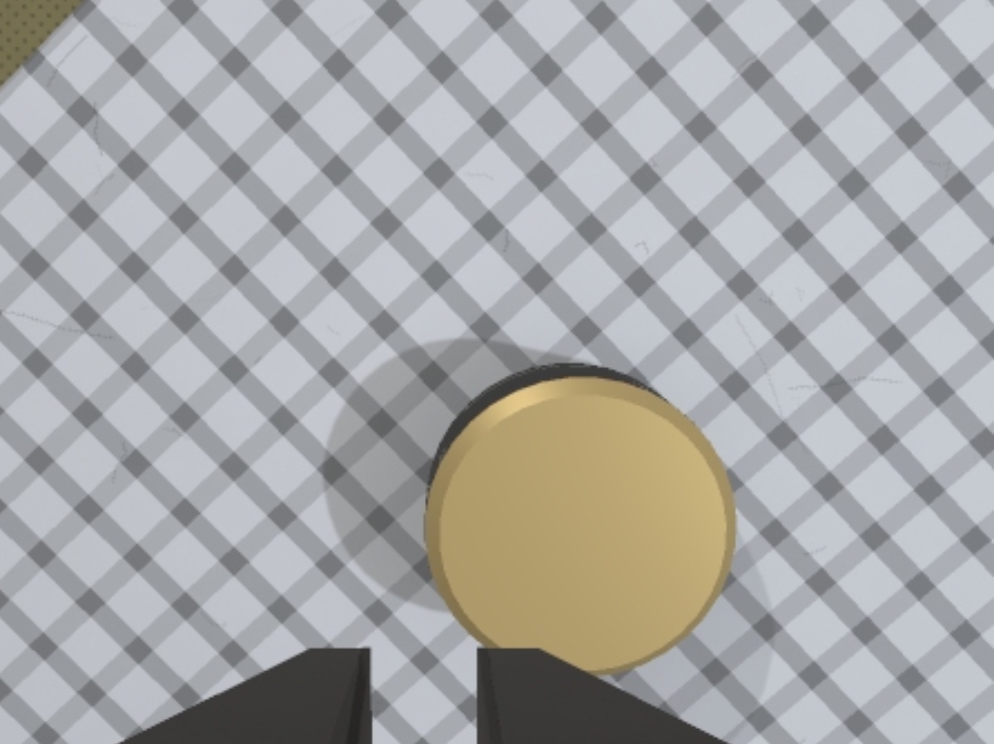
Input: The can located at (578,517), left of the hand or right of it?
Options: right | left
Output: right
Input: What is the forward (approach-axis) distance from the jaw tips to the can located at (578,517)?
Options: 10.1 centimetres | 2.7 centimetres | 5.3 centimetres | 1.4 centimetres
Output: 10.1 centimetres
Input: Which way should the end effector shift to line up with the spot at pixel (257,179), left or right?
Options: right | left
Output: left
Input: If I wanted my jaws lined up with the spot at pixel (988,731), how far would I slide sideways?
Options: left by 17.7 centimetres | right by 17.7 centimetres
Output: right by 17.7 centimetres
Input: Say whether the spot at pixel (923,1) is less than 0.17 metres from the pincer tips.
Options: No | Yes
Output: No
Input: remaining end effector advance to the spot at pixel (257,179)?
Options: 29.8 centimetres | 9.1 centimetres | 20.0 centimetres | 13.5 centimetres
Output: 13.5 centimetres
